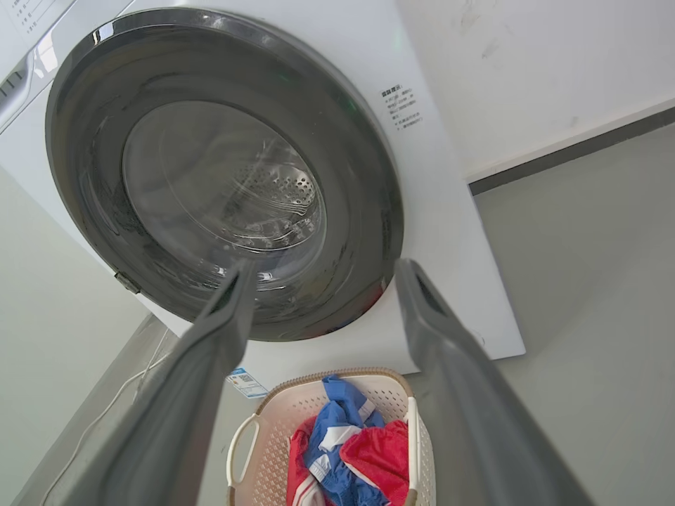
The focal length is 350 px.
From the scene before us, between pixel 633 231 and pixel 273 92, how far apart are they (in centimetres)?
76.9

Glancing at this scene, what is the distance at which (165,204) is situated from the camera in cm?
53.1

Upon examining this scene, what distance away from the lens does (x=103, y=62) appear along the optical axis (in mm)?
345

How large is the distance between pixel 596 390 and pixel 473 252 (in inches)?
11.99

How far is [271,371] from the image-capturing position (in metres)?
0.737

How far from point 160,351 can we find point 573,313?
1.299 meters

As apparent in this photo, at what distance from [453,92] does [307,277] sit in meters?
0.696

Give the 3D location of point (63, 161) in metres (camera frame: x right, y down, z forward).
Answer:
(-0.367, -0.122, 0.439)

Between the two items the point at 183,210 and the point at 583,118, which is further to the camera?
the point at 583,118

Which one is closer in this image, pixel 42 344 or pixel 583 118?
pixel 583 118

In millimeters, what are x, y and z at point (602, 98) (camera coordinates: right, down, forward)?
(668, -391, 877)

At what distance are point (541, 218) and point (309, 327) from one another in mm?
662

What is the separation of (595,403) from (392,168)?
1.583ft

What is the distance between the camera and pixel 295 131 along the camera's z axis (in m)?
0.374

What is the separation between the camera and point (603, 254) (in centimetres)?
71.1

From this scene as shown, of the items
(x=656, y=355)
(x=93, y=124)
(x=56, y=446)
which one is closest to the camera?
(x=93, y=124)

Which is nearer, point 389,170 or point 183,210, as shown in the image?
point 389,170

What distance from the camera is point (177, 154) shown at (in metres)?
0.467

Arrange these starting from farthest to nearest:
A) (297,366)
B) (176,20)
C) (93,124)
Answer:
1. (297,366)
2. (93,124)
3. (176,20)

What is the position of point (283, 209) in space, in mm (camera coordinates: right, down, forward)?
(-83, -67, 517)

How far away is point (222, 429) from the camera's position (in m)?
0.836

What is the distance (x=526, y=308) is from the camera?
2.306ft

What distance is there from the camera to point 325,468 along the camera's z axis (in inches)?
21.87
